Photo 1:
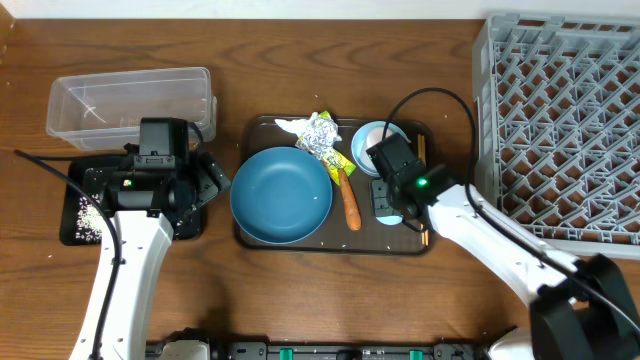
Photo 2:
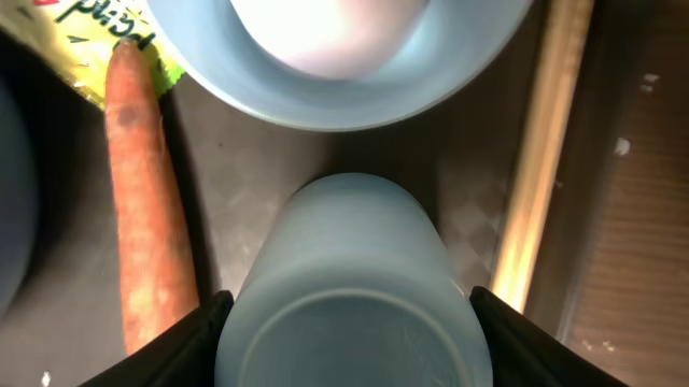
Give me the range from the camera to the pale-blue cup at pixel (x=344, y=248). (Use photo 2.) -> approx. 6.9 cm
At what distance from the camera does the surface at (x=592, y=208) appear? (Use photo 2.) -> approx. 15.2 cm
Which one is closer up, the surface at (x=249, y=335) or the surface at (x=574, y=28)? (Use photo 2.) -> the surface at (x=249, y=335)
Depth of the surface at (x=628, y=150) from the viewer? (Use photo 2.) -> approx. 14.9 cm
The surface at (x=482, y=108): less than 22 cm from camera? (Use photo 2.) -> yes
